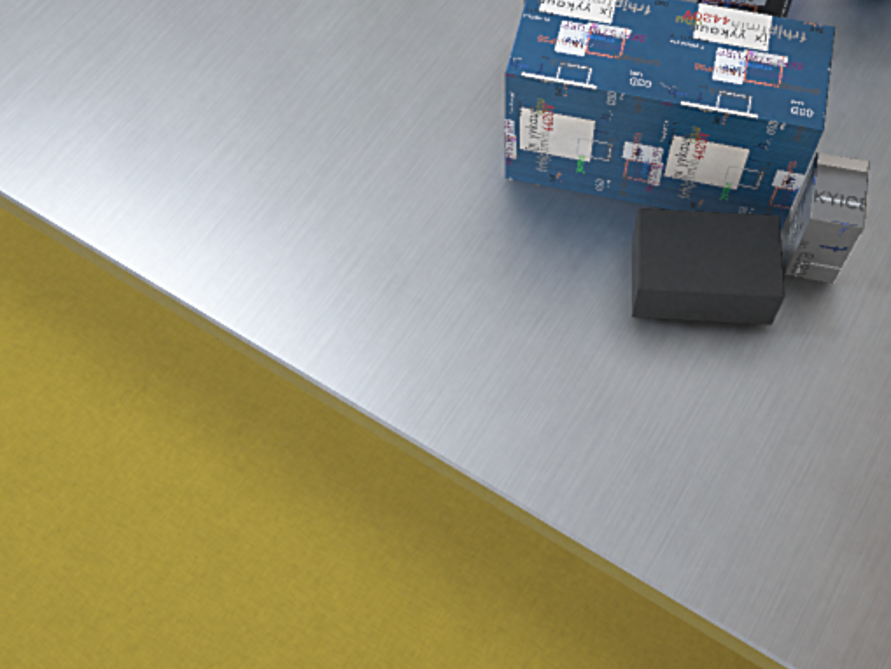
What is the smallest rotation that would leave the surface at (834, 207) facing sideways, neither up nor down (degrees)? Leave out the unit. 90
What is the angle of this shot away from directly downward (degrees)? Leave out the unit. 25
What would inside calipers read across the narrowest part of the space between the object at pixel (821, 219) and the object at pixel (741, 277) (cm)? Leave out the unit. 0.9
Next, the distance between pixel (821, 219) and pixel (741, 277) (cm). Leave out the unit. 5.3
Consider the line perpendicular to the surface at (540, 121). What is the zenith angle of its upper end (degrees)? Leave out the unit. 90
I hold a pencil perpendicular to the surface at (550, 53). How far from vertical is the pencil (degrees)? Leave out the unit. 0
